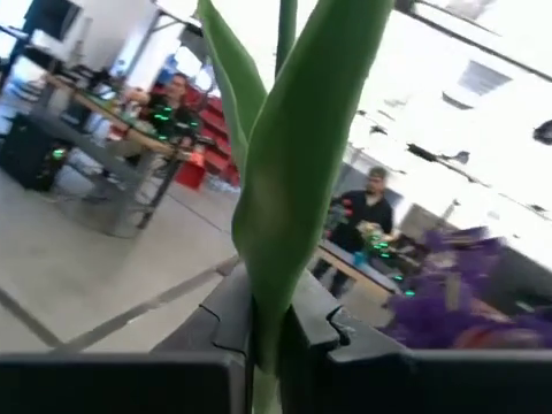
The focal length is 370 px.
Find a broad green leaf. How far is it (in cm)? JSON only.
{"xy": [236, 70], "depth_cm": 9.9}
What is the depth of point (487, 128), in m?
3.785
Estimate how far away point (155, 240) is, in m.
3.488
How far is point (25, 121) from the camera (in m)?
2.885
